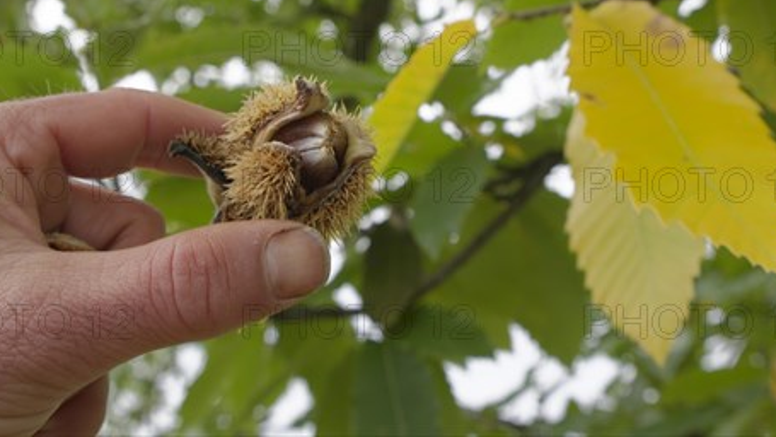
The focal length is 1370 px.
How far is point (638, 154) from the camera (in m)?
0.37
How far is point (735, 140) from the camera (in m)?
0.38
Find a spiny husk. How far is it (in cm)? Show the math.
Position in the image: (282, 163)
Edge pixels: (173, 144), (372, 174)
Apparent size = √((372 - 173)² + (174 - 144)²) = 201 px
Actual size ≈ 5.8 cm
Distance from the camera = focal length × actual size / apparent size = 1370 × 5.8 / 201 = 39.5 cm
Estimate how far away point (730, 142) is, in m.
0.38
